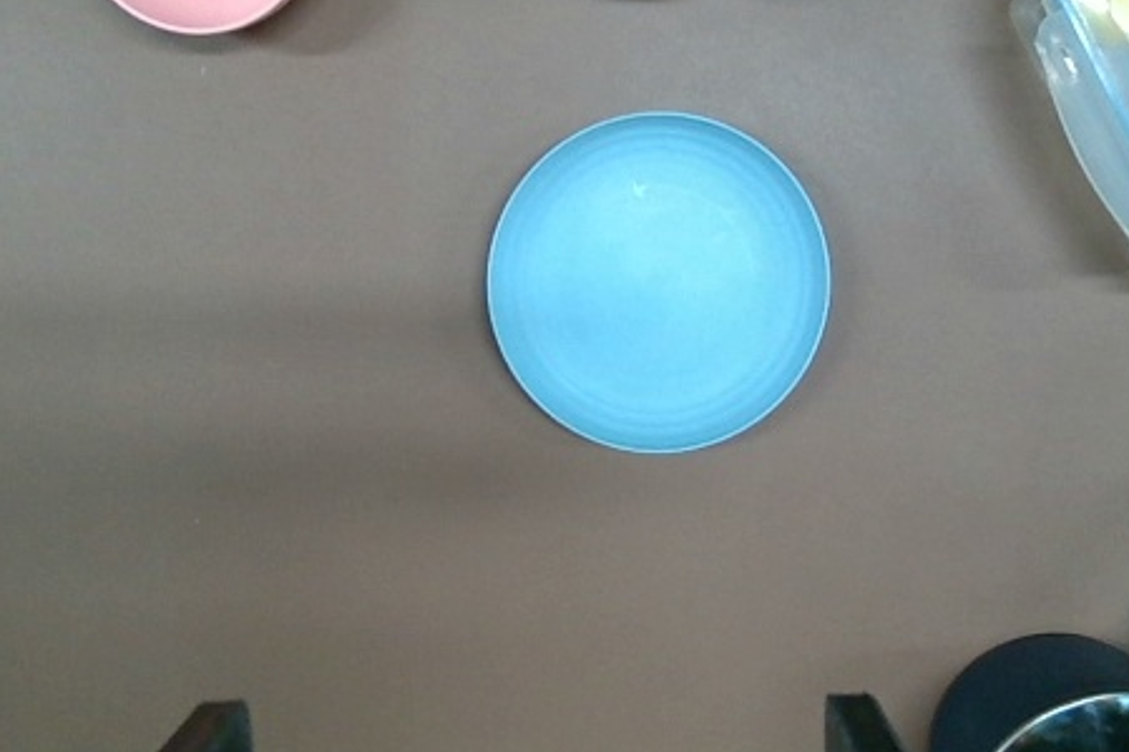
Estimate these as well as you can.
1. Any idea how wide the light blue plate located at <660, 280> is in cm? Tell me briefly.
Best guess: 20.5 cm.
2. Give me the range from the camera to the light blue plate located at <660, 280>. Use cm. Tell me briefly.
Maybe 58.7 cm.
